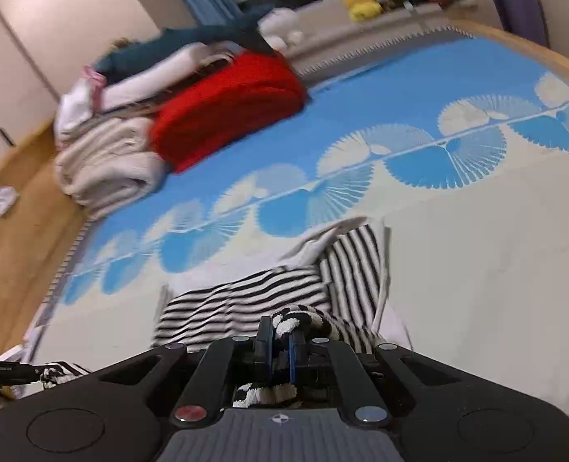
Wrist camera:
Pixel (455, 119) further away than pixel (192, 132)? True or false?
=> False.
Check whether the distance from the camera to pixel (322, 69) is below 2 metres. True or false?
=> True.
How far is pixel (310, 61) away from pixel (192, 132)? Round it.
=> 0.7 metres.
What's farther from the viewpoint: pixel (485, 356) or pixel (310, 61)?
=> Pixel (310, 61).
